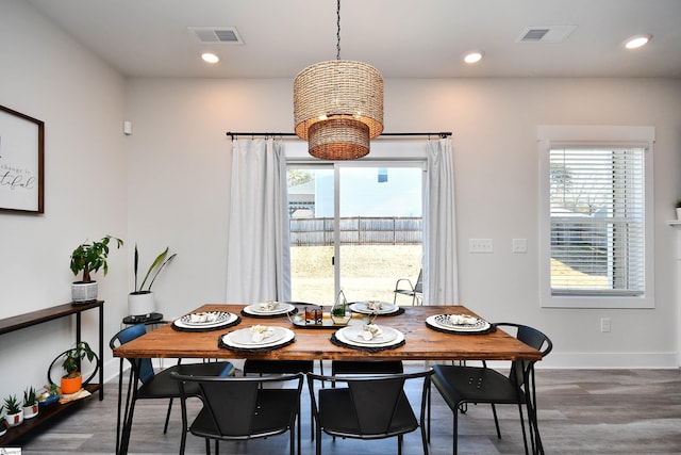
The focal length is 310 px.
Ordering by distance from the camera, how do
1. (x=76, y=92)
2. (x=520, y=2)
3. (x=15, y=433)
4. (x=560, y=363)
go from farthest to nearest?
1. (x=560, y=363)
2. (x=76, y=92)
3. (x=520, y=2)
4. (x=15, y=433)

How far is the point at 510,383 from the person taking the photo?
1.75 metres

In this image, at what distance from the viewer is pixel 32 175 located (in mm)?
2094

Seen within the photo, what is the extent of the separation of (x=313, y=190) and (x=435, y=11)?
1.75 m

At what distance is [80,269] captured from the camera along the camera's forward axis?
85.6 inches

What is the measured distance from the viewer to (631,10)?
2119mm

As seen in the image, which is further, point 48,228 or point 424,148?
point 424,148

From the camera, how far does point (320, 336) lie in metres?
1.60

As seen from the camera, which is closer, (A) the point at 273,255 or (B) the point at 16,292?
(B) the point at 16,292

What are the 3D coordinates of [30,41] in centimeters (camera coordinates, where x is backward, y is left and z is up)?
(-208, 209, 125)

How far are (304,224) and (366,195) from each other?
69 centimetres

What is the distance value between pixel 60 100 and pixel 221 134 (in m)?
1.18

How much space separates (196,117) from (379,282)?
244cm

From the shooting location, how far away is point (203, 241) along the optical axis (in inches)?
119

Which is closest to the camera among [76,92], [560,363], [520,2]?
[520,2]

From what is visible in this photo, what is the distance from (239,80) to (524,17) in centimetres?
244

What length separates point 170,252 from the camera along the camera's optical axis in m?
3.02

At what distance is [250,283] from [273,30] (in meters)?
2.13

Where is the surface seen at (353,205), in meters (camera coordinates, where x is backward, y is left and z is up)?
(-3.12, -0.13, 0.23)

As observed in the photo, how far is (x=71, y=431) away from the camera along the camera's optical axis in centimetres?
201

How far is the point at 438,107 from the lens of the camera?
9.96 ft

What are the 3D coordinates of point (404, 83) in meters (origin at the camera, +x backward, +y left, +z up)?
(-3.04, -0.63, 1.41)

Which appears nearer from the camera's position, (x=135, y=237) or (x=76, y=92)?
(x=76, y=92)
